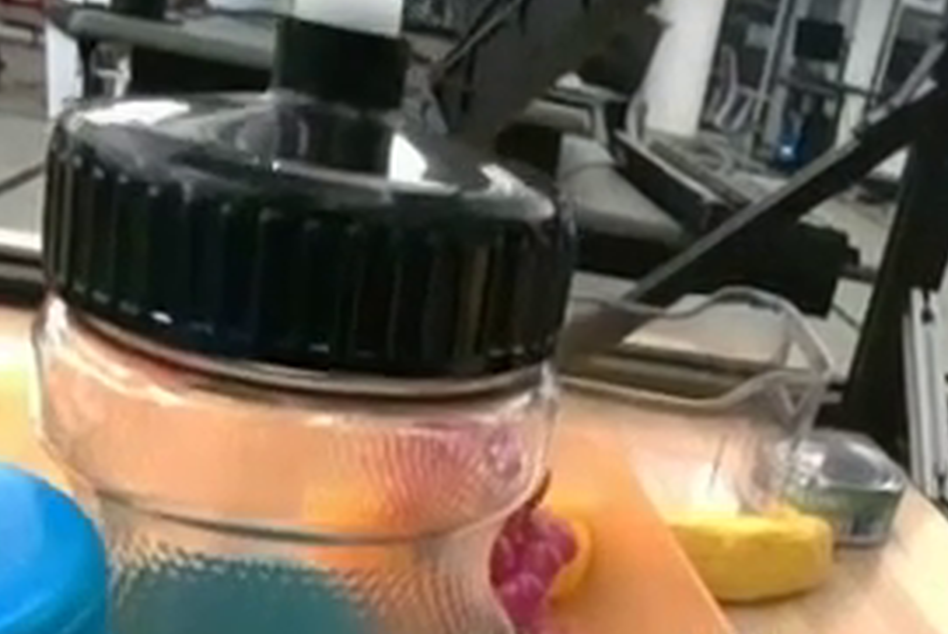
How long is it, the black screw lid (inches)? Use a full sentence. From one end to the other, the black screw lid is roughly 2.4 inches.
